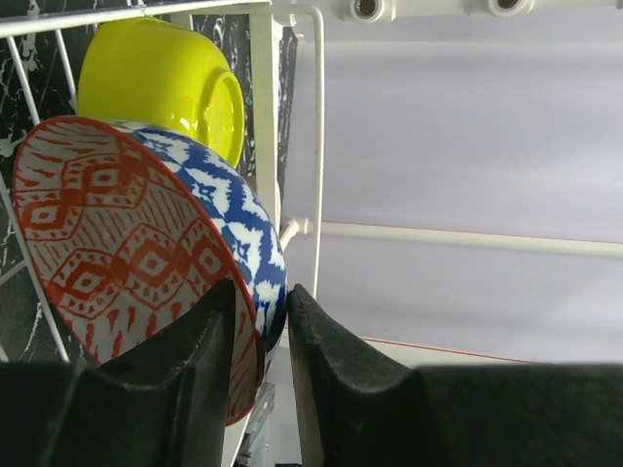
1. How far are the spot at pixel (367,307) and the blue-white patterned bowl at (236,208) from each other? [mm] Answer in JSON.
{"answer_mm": 774}
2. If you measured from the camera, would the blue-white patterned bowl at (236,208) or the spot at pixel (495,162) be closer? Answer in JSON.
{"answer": "blue-white patterned bowl at (236,208)"}
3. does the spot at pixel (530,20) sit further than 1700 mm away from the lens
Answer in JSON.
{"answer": false}
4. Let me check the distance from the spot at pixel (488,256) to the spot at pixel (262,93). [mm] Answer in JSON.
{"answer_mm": 676}
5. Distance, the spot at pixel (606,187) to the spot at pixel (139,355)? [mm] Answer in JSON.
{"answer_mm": 915}
